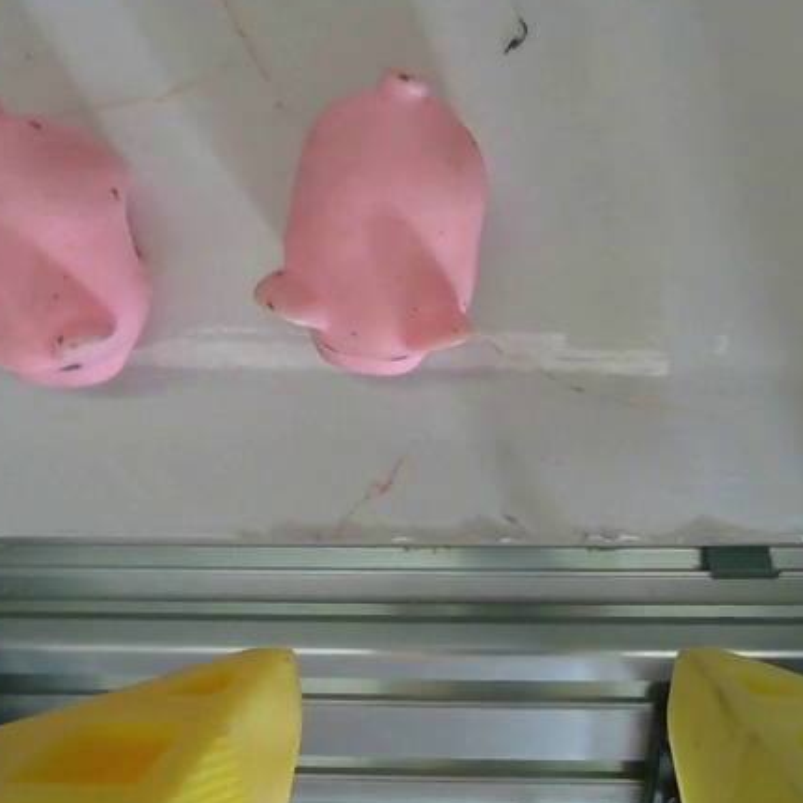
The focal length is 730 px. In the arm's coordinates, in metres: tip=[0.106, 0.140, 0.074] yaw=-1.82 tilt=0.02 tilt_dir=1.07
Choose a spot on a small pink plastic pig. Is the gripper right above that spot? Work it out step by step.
Small pink plastic pig: at (388, 205)
Where the gripper would land: (492, 449)
Gap right in the picture ≈ -0.016 m
Gap up in the picture ≈ 0.053 m
Picture right, in the arm's axes = (cos(yaw), sin(yaw)) = (cos(-1.82), sin(-1.82)) = (-0.247, -0.969)
Picture up, in the arm's axes = (-sin(yaw), cos(yaw)) = (0.969, -0.247)
Move = gap right × picture right + gap up × picture up = -0.016 × (-0.247, -0.969) + 0.053 × (0.969, -0.247) = (0.055, 0.002) m
Goal = tip + move = (0.106, 0.140) + (0.055, 0.002) = (0.161, 0.142) m
Length of the move = √(0.055² + 0.002²) = 0.055 m
Lined up (within 0.02 m)? 0.055 ≥ 0.02, so no
